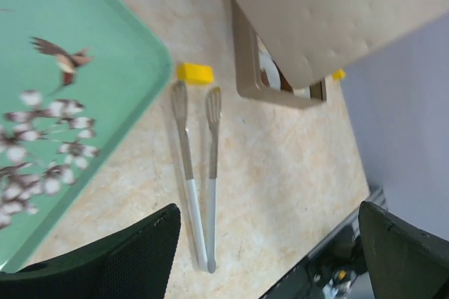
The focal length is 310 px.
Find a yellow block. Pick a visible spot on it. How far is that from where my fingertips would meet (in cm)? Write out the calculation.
Where the fingertips would meet: at (269, 210), depth ≈ 14.9 cm
Yellow block: at (196, 74), depth ≈ 47.2 cm
Forward = object depth - fingertip depth = 47.2 - 14.9 = 32.3 cm
Right of the fingertips ≈ -11.3 cm
Down from the fingertips ≈ -16.8 cm
Straight-line distance = √(forward² + right² + down²) = √(32.3² + (-11.3)² + (-16.8)²) = 38.1 cm
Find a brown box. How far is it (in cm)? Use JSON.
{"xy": [252, 90], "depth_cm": 53.9}
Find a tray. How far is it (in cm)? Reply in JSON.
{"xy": [69, 65], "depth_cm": 36.8}
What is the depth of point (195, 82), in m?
0.486
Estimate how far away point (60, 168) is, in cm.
35.1
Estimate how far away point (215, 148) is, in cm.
49.7
